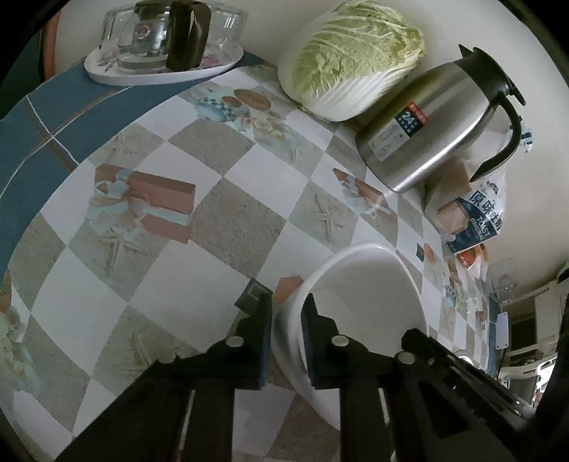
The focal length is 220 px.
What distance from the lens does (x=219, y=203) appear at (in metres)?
0.160

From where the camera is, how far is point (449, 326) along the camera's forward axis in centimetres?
25.0

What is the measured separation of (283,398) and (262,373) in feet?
0.283

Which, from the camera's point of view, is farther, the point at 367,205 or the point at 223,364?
the point at 367,205

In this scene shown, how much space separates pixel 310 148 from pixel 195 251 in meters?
0.178

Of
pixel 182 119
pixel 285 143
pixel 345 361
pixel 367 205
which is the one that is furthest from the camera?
pixel 367 205

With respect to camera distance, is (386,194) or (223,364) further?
(386,194)

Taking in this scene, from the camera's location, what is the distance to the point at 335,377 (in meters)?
0.063

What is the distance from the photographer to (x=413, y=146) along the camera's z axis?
0.232m

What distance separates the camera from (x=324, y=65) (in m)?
0.180

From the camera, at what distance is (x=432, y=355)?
10.4 cm

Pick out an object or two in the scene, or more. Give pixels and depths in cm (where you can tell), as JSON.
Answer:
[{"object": "white squarish bowl", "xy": [363, 295], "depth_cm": 16.1}, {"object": "glass teapot", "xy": [164, 43]}]

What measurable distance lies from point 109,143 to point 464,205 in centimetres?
46.6

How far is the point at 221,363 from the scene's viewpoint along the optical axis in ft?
0.223

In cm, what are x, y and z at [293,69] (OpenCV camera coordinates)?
(1.1, -21.1, 20.2)

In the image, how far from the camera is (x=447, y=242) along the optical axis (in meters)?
0.329

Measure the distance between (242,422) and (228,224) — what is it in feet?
0.470

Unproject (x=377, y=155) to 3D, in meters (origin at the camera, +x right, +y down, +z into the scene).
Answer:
(0.133, -0.126, 0.271)
